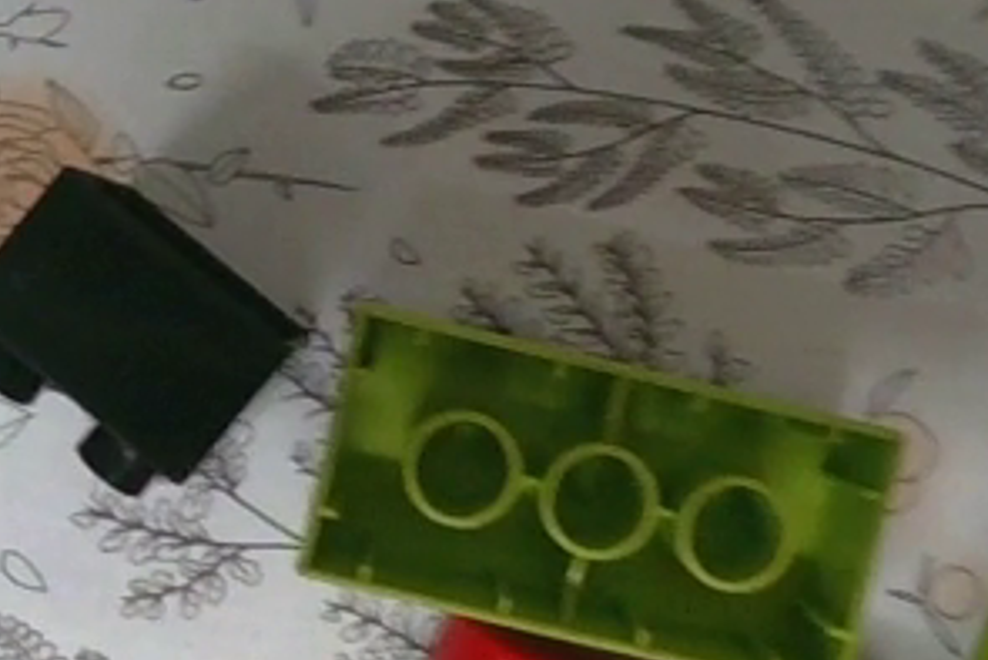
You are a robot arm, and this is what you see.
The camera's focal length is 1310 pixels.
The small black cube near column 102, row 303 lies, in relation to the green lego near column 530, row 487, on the left side of it in the image.
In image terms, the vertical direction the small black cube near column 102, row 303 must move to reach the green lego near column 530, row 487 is down.
